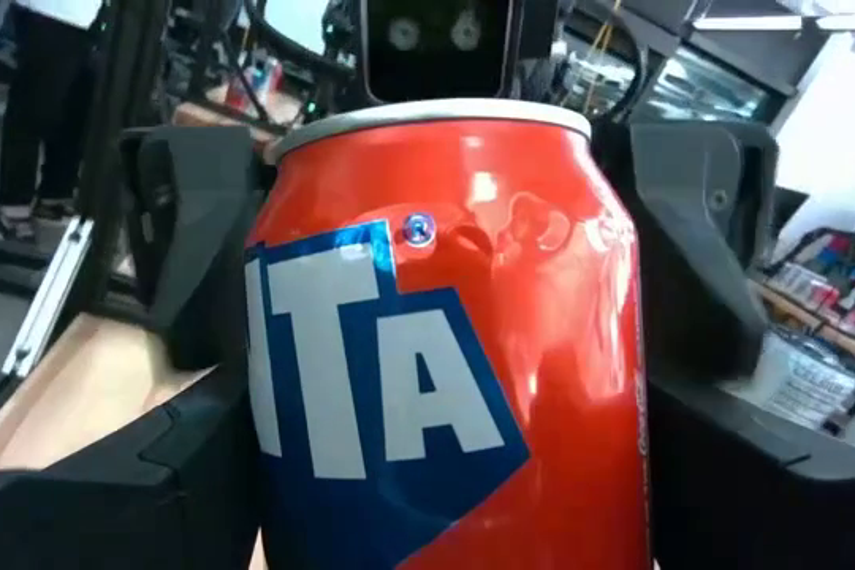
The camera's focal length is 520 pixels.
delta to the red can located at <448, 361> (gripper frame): 0.005 m left, 0.023 m up, 0.038 m back.
